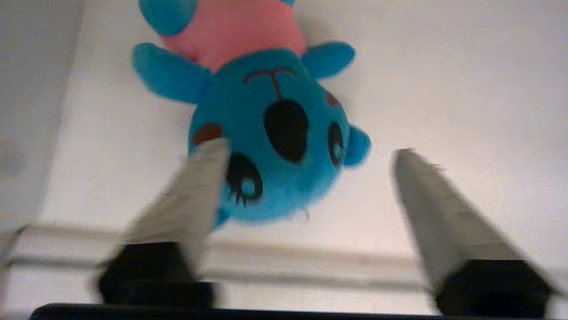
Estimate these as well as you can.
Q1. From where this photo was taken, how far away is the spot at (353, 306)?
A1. Its depth is about 26.7 centimeters.

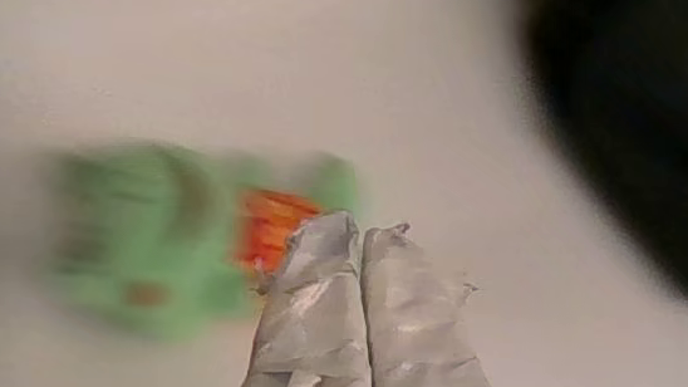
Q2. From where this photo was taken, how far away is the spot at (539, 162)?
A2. Its depth is about 64.0 centimeters.

